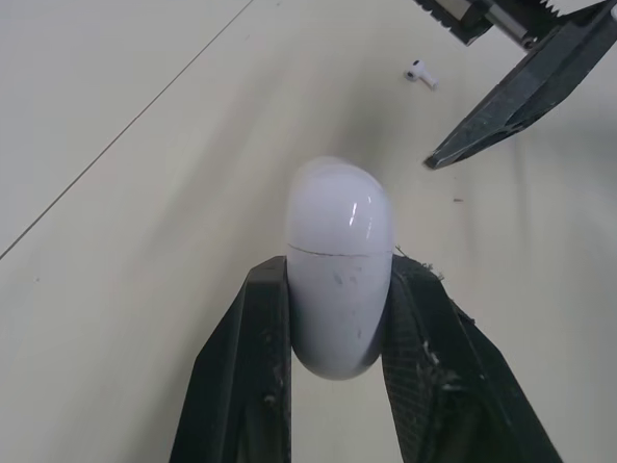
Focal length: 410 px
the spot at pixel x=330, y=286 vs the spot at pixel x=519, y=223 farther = spot at pixel x=519, y=223
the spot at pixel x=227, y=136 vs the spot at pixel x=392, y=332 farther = spot at pixel x=227, y=136
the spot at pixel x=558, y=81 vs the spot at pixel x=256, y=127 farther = spot at pixel x=256, y=127
